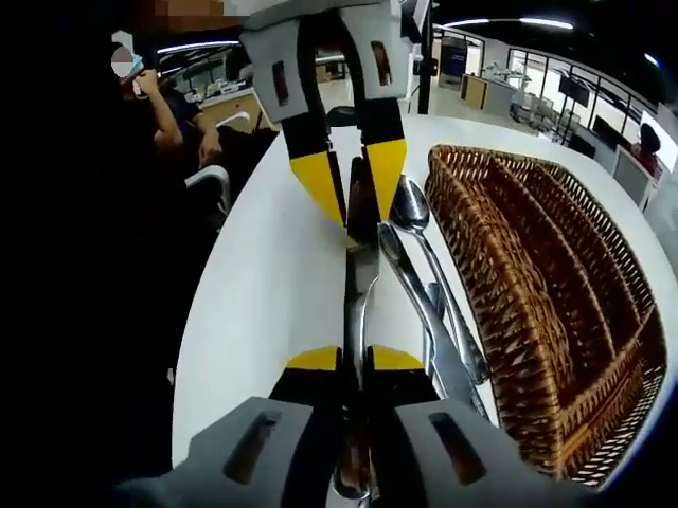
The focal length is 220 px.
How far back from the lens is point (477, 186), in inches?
Around 9.3 in

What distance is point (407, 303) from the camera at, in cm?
Around 15.1 cm

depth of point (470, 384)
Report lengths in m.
Around 0.107 m

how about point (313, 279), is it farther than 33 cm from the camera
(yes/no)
No

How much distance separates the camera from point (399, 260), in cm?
Around 17.5 cm

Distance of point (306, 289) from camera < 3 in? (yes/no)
No

